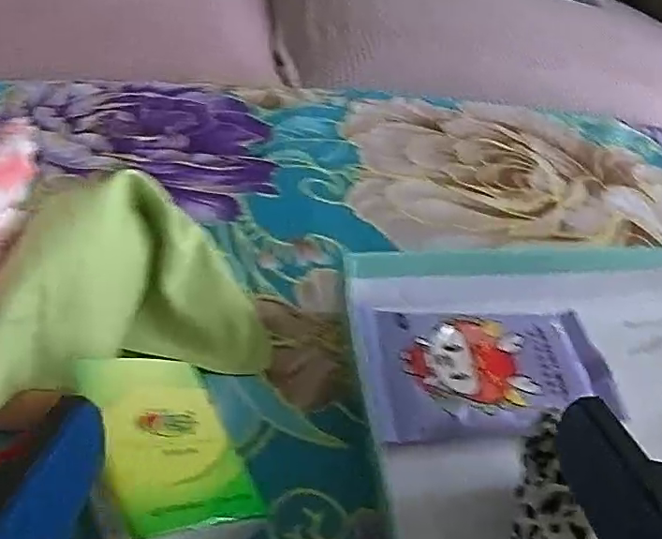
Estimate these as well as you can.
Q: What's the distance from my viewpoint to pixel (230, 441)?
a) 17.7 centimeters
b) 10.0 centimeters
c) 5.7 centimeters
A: a) 17.7 centimeters
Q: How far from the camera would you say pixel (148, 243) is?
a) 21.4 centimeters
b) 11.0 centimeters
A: a) 21.4 centimeters
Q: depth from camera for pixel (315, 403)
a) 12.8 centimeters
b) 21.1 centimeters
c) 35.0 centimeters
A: b) 21.1 centimeters
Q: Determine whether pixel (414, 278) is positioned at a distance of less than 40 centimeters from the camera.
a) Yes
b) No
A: a) Yes
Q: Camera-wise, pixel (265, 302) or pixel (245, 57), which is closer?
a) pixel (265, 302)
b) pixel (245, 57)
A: a) pixel (265, 302)
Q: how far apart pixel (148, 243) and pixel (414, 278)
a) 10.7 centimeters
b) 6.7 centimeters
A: a) 10.7 centimeters
